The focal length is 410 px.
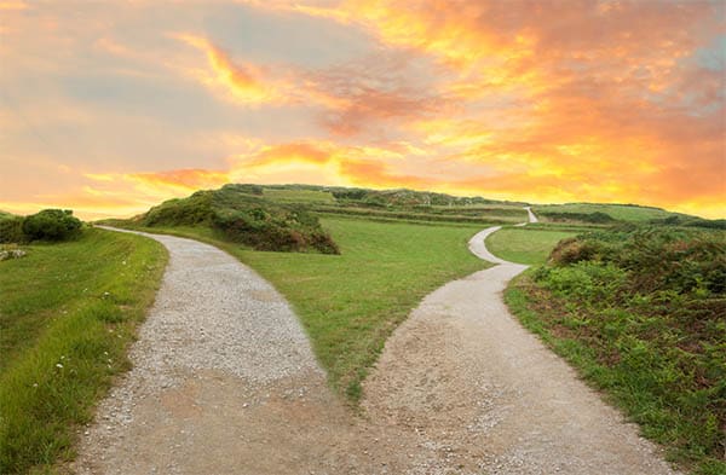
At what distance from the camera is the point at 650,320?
11750 millimetres

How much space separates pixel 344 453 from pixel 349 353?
452 centimetres

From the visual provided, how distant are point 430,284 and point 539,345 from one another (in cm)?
1035

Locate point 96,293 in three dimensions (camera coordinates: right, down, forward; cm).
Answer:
(-1017, 212, 1554)

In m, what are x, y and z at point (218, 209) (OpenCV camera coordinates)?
(-14.56, -2.80, 41.03)

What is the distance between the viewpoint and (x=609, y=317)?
43.8 feet

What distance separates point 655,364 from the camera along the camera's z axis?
9.80 m

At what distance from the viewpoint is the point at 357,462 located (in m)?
7.11

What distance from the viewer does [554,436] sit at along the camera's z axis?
763cm

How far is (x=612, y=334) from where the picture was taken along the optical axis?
12.1m

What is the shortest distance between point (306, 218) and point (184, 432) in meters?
36.4

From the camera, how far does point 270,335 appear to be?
519 inches

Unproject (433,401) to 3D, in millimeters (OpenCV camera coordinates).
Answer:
(1641, 3814, 9445)

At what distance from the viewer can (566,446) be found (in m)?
7.33

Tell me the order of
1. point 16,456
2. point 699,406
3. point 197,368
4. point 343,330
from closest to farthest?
point 16,456, point 699,406, point 197,368, point 343,330

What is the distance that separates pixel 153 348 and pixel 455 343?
29.2 feet

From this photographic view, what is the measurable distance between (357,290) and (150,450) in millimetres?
13441

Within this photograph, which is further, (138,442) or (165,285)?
(165,285)

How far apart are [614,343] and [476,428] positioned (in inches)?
222

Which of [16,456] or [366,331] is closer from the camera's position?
[16,456]

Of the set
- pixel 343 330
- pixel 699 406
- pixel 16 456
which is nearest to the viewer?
pixel 16 456

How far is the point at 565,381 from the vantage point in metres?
9.94
